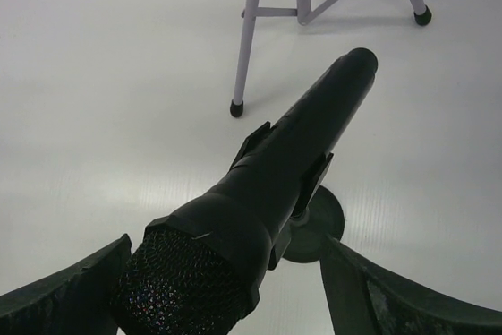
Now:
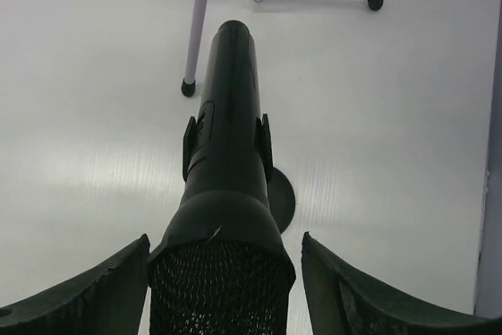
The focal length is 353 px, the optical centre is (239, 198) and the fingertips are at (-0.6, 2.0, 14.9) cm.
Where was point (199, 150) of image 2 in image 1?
[249, 157]
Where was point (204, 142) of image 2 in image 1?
[258, 151]
